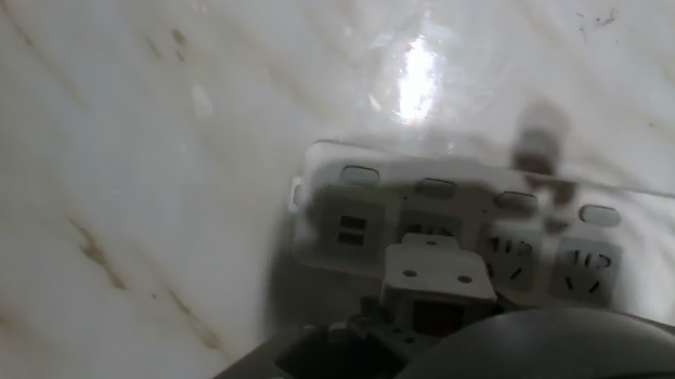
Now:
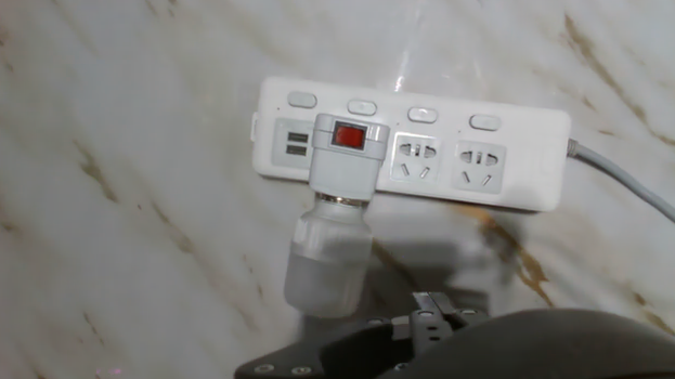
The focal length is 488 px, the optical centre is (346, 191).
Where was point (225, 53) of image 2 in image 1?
[255, 108]
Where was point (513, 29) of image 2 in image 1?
[629, 79]
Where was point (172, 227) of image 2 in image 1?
[195, 321]
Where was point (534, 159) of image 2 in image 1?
[660, 261]
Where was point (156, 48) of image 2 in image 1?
[167, 101]
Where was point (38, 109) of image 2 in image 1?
[23, 177]
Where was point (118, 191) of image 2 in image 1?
[127, 277]
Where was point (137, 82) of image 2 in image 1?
[144, 144]
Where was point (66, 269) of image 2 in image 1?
[70, 366]
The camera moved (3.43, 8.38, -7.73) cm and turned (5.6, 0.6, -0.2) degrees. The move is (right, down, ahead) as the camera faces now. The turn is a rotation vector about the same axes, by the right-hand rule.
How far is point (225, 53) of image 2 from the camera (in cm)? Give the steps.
Same point in image 1: (255, 108)
Lens distortion: small
Without the rotation = (255, 108) rotated by (-5.6, -0.6, 0.2) degrees = (251, 156)
Disparity in y = 156 - 53 = 103 px
Pixels from centre = 156 - 191 = -35 px
Depth = (focal length * move down - pixels from centre * move ahead) / disparity = (488 * 8.38 - (-35) * (-7.73)) / 103 = (4089.44 - 270.55) / 103 = 3818.89 / 103 = 37.1 cm
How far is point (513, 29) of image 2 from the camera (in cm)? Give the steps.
Same point in image 1: (629, 79)
Lens distortion: small
Without the rotation = (629, 79) rotated by (-5.6, -0.6, 0.2) degrees = (618, 130)
Disparity in x = 618 - 513 = 105 px
Pixels from centre = 618 - 346 = 272 px
Depth = (focal length * move right - pixels from centre * move ahead) / disparity = (488 * 3.43 - 272 * (-7.73)) / 105 = (1673.84 - (-2102.56)) / 105 = 3776.4 / 105 = 36.0 cm
